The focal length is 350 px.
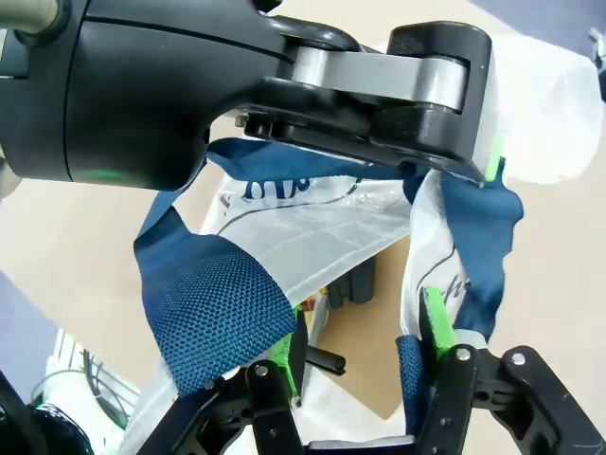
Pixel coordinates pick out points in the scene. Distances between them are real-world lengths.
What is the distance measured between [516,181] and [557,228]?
0.08 m

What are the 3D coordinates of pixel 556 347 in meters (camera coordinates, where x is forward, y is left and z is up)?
(0.313, -0.306, -0.129)

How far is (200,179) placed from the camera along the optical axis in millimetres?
362

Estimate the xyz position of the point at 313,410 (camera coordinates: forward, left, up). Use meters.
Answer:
(0.328, -0.017, -0.179)

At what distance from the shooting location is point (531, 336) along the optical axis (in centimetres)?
31.8

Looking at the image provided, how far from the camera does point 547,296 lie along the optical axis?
12.53 inches

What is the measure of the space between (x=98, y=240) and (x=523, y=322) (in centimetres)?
49.8

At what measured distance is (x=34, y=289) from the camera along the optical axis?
0.37m

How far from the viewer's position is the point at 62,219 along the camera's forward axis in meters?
0.37

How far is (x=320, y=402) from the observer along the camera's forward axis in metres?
0.33

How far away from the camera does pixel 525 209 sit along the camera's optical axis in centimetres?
32.7

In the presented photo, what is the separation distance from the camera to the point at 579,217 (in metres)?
0.32

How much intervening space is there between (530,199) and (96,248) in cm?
50.5

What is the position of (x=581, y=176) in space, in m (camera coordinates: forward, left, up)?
(0.319, -0.352, 0.076)

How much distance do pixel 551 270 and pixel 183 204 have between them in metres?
0.42

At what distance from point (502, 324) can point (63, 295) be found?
1.701 ft

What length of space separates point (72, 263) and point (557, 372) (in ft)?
2.00

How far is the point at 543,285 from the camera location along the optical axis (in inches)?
12.59
